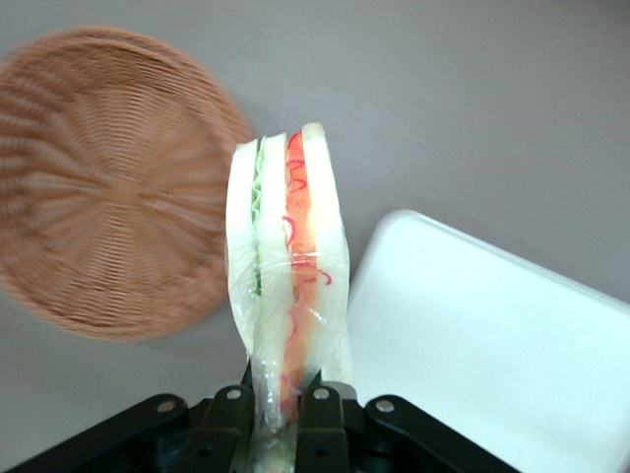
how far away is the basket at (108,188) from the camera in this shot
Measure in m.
0.40 m
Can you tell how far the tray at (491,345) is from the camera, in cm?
43 cm
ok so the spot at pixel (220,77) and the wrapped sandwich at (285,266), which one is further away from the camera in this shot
The spot at pixel (220,77)
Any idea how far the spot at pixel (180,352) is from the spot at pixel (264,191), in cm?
35 cm
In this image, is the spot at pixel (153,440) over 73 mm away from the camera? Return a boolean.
True
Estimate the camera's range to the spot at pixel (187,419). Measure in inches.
4 in
